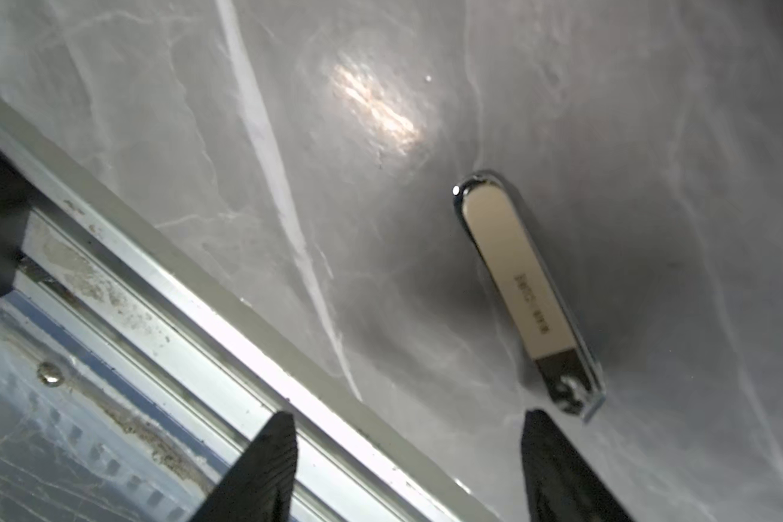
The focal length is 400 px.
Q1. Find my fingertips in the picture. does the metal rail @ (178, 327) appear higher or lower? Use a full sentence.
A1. The metal rail @ (178, 327) is higher in the picture.

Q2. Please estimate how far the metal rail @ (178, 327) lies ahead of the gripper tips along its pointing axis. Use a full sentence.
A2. Along the gripper's pointing direction, the metal rail @ (178, 327) lies ahead of the fingertips by 3.8 centimetres.

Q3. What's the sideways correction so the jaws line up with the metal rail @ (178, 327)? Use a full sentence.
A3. In the left-right direction, the metal rail @ (178, 327) is displaced from the claw by 6.9 centimetres left.

